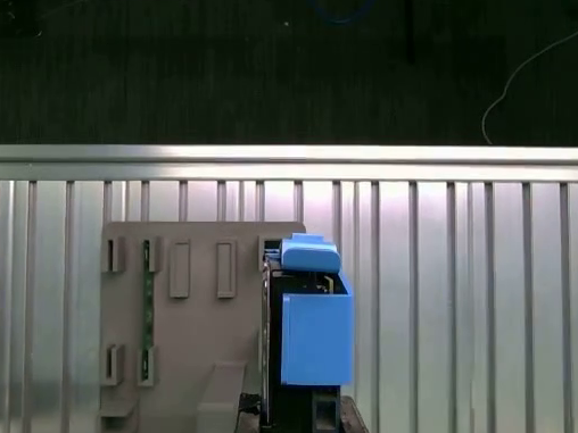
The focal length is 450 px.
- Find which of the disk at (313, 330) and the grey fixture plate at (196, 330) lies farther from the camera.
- the grey fixture plate
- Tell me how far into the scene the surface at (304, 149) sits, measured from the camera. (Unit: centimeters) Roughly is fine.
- 47 cm
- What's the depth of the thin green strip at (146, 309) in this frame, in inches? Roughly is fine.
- 17 in
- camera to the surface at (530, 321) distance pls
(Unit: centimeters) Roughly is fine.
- 47 cm
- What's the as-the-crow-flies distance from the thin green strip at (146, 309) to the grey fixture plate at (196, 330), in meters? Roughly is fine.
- 0.05 m
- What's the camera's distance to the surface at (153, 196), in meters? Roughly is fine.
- 0.46 m
